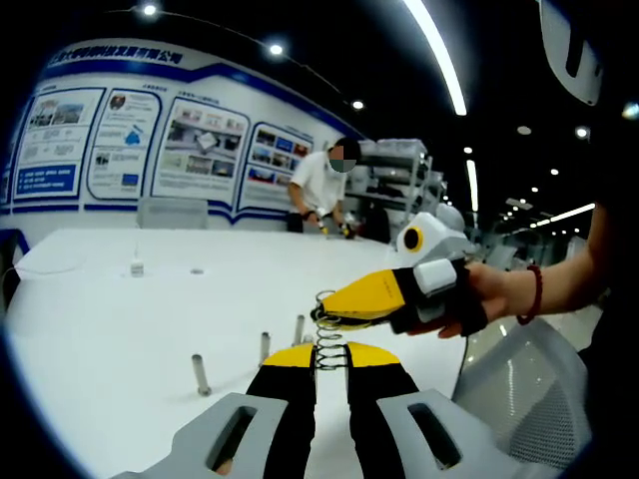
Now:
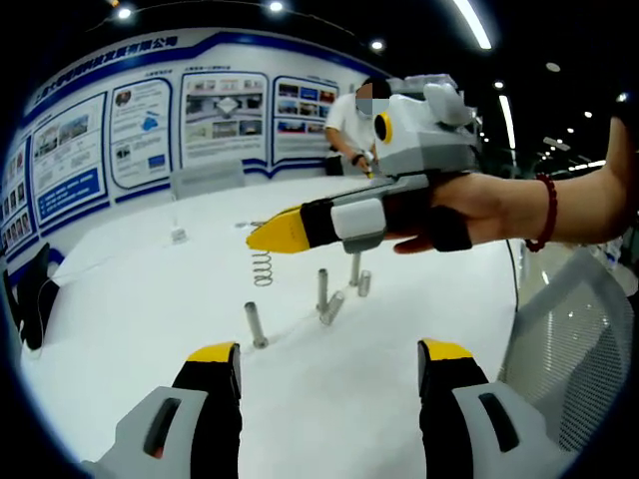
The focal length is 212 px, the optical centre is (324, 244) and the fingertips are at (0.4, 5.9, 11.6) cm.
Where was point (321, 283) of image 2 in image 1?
[264, 345]
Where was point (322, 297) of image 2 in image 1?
[264, 358]
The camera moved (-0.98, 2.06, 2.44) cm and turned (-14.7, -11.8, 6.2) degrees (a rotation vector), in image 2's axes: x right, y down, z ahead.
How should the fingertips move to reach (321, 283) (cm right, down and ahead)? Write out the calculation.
Match in image 1: (264, 345)
Lens distortion: too large to triangulate
Depth ≈ 24.5 cm
Right of the camera = (x - centre x) * depth / focal length = (321 - 324) * 24.5 / 212 = -0.3 cm
Down from the camera = (y - centre y) * depth / focal length = (283 - 244) * 24.5 / 212 = 4.5 cm
From the fingertips = (right, down, depth) - fingertips = (-0.3, 4.5, 24.5) - (0.4, 5.9, 11.6) = (-0.7, -1.4, 12.9) cm
Would closing now pinch that exact spot? no
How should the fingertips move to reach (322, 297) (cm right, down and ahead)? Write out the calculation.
Match in image 1: (264, 358)
Lens distortion: too large to triangulate
Depth ≈ 25.5 cm
Right of the camera ≈ -0.2 cm
Down from the camera ≈ 6.6 cm
From the fingertips = (right, down, depth) - fingertips = (-0.2, 6.6, 25.5) - (0.4, 5.9, 11.6) = (-0.6, 0.7, 13.9) cm
Would closing now pinch that exact spot? no
